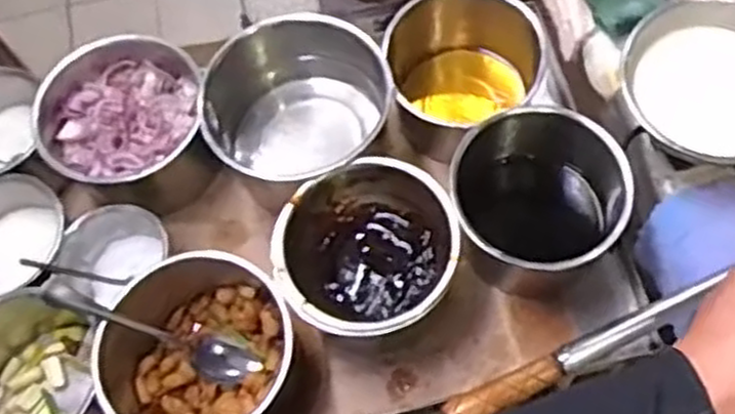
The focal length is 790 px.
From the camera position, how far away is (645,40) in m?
0.71

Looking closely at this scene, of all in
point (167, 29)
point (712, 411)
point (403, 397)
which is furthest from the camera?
point (167, 29)

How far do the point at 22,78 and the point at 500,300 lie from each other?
543 mm

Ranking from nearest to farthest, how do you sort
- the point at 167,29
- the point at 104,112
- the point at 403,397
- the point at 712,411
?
1. the point at 712,411
2. the point at 403,397
3. the point at 104,112
4. the point at 167,29

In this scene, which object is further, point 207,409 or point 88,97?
point 88,97

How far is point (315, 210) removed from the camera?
72.0cm

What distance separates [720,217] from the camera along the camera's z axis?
698 mm

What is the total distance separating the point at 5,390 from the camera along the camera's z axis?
0.76 meters

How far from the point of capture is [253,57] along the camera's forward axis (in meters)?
0.76

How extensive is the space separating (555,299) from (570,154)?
13.7 centimetres

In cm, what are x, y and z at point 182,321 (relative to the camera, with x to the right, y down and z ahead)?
(-16.9, 10.5, 75.1)

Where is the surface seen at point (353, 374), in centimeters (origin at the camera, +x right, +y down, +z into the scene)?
(-1.2, 15.3, 73.5)

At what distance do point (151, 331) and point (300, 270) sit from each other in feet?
0.49

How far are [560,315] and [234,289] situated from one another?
0.30m

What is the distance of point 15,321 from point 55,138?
17.7 centimetres

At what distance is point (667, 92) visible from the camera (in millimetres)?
695

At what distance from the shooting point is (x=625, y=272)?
0.72 meters

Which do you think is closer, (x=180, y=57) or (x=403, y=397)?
(x=403, y=397)

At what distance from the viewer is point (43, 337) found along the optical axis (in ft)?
2.57

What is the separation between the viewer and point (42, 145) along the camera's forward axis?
0.78m

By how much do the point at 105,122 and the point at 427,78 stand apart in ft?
1.08

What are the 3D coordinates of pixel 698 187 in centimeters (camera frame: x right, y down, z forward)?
(30.6, -1.8, 70.7)

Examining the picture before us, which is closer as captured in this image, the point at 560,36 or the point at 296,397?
the point at 296,397
